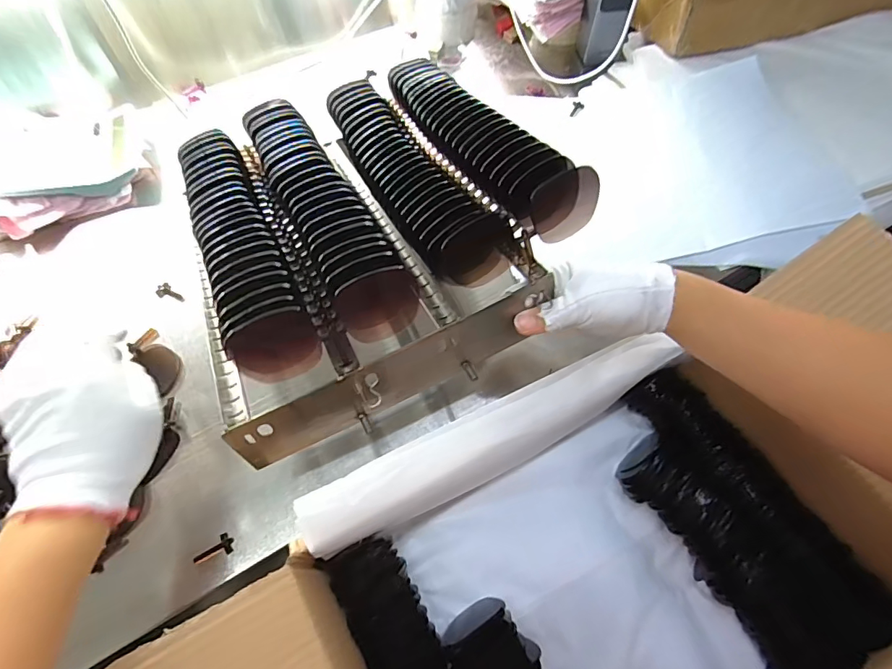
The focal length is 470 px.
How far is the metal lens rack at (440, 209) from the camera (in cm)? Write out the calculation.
Opposite edges: (226, 441), (597, 174)
True size ≈ 37.6 cm
Size in the image = √((597 − 226)² + (441 − 174)²) = 457 px
Distance = focal length × true size ÷ size in the image = 470 × 37.6 ÷ 457 = 38.7 cm
